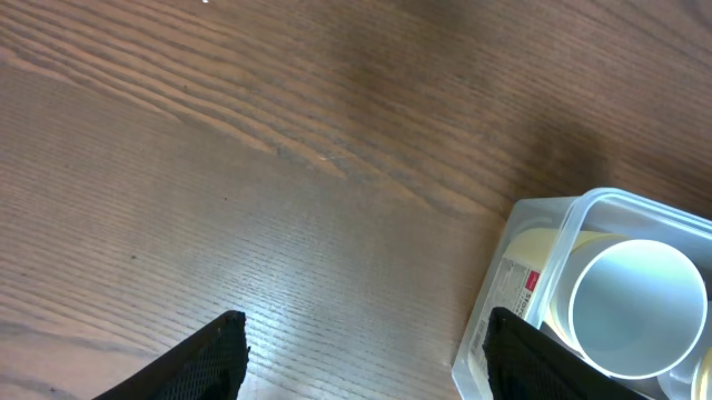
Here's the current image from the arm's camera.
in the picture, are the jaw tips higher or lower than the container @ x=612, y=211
Lower
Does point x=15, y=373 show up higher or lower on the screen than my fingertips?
Lower
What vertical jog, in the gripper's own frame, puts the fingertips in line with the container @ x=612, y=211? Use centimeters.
down by 2.8
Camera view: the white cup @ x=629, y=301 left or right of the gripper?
right
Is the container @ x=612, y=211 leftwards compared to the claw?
Nope
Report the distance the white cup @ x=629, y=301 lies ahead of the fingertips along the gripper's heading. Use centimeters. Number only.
10.8
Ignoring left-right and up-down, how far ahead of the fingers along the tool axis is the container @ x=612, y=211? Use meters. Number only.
0.119
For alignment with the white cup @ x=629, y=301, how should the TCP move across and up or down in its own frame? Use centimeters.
right by 17.5, then down by 8.7
